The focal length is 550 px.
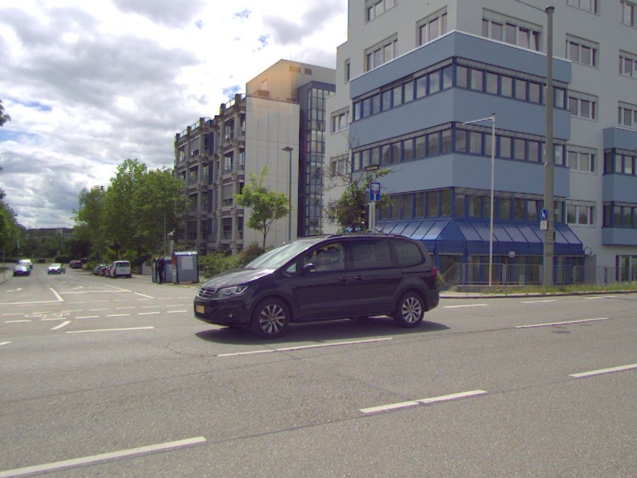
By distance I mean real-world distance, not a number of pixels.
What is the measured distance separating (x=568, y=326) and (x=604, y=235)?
3323 centimetres

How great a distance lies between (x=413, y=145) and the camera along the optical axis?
35132mm

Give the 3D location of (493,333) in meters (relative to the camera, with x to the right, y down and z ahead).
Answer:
(3.00, 1.56, 9.40)

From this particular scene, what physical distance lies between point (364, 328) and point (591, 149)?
3612 cm

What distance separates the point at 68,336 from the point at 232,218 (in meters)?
50.2

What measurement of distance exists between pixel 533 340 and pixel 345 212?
17085mm

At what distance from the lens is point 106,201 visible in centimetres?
7868

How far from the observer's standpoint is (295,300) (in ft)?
30.7

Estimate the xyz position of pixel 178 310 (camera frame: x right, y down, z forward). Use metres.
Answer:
(-3.31, 1.61, 12.96)

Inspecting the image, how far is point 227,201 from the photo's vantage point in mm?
61017

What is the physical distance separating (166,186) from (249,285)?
62413mm

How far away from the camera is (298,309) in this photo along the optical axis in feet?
30.6

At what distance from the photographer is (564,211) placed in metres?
38.4

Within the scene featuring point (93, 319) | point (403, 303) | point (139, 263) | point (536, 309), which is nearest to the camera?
point (403, 303)

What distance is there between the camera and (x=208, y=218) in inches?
2749

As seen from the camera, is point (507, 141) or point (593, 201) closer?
point (507, 141)

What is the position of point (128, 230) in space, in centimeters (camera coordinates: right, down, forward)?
(-2739, -125, 7899)

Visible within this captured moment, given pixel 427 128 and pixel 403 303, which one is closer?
pixel 403 303

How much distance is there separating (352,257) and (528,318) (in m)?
4.02

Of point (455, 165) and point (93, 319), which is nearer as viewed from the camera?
point (93, 319)

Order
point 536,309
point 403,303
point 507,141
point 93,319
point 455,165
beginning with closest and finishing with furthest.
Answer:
point 403,303
point 93,319
point 536,309
point 455,165
point 507,141

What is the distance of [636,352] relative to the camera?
772 centimetres

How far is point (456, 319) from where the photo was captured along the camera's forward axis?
1095 cm
